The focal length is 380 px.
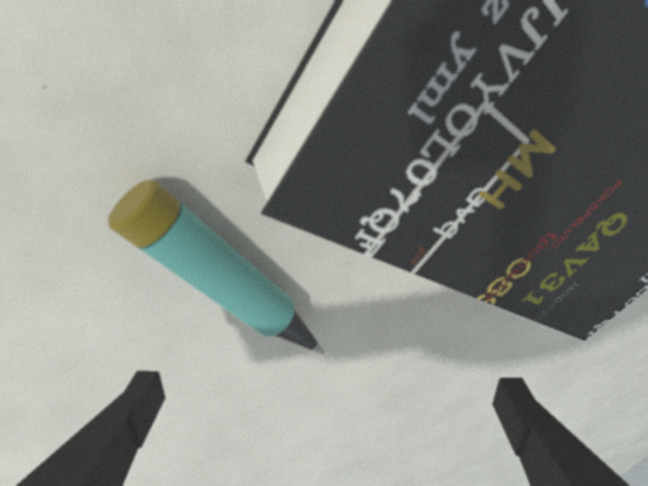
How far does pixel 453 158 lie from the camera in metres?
0.105

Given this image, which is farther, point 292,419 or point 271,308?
point 292,419

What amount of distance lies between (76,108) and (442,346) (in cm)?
20.8

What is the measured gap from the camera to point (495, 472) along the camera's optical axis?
1.364ft

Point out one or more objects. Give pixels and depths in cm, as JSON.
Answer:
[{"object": "marker", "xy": [206, 262], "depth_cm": 11.9}, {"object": "book", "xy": [475, 148], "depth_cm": 10.5}]

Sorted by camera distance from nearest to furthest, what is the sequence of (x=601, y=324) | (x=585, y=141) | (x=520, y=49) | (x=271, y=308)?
(x=520, y=49)
(x=585, y=141)
(x=271, y=308)
(x=601, y=324)

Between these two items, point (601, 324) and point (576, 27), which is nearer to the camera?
point (576, 27)

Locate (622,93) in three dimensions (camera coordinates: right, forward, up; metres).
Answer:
(0.085, 0.109, 0.043)

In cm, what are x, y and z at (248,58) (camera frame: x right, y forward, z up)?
(-2.1, 10.5, 5.1)

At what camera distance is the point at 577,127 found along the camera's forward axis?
0.111m

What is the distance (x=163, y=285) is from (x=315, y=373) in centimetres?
9.9

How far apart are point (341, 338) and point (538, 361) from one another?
0.572 ft

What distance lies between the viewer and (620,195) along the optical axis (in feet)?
0.448

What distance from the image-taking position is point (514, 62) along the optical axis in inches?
3.66

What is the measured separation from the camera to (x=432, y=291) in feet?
0.627

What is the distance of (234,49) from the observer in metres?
0.103

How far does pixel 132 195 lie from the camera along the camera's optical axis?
0.111 metres

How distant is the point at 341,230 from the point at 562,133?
0.071 metres
